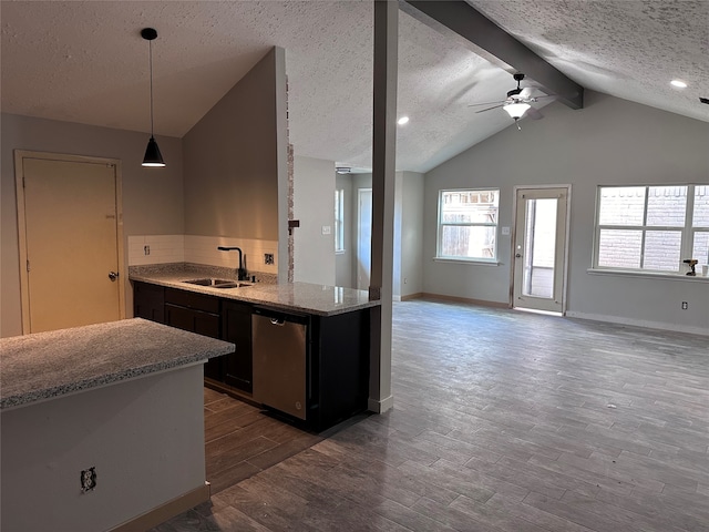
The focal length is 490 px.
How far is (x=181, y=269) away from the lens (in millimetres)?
5227

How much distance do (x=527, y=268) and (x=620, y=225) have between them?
1461 mm

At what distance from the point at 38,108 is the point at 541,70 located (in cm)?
504

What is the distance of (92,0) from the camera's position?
3074mm

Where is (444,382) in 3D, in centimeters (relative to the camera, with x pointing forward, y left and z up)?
(434, -80, -104)

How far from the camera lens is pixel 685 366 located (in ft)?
16.0

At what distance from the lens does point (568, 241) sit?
723 cm

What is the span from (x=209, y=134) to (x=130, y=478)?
3479 millimetres

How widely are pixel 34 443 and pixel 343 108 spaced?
179 inches

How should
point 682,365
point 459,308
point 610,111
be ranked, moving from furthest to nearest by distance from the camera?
point 459,308 > point 610,111 > point 682,365

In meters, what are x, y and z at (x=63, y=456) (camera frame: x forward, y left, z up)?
(1.95, 1.16, -0.76)

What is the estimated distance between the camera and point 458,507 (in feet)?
8.16

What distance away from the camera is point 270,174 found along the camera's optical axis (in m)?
4.14

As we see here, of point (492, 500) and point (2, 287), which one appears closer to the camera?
point (492, 500)

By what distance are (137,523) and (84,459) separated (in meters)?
0.43

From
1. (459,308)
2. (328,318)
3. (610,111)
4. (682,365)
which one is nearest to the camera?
(328,318)

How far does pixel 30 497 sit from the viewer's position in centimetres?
188

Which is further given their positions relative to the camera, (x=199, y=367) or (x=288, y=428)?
(x=288, y=428)

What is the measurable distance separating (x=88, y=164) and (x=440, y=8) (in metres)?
3.45

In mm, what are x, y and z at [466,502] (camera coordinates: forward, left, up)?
(2525, -580, -1221)

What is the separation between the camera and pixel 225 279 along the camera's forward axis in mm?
4695

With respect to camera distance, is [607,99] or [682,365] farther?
[607,99]

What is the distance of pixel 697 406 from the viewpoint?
12.7 feet
